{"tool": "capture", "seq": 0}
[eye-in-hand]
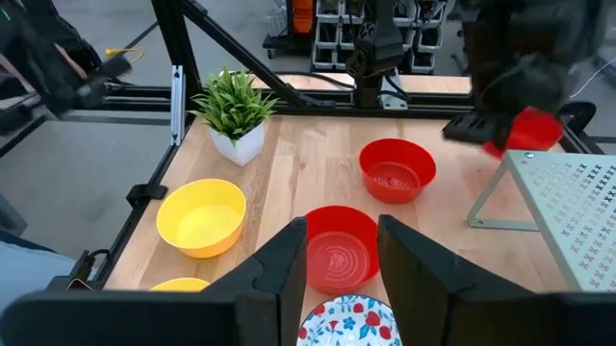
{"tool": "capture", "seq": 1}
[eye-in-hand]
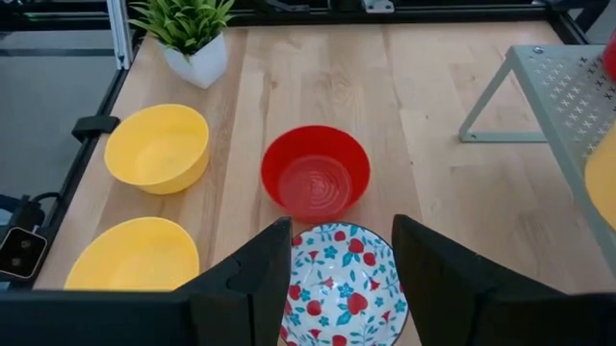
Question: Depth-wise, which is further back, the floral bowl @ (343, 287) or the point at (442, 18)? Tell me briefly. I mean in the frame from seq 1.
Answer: The point at (442, 18) is deeper.

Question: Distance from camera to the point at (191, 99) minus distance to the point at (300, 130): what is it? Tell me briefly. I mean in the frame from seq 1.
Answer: The point at (191, 99) sits 9.3 cm further back.

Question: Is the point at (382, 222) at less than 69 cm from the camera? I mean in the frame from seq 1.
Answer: Yep.

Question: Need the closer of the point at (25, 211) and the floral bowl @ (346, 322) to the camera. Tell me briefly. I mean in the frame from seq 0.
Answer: The nearer one is the floral bowl @ (346, 322).

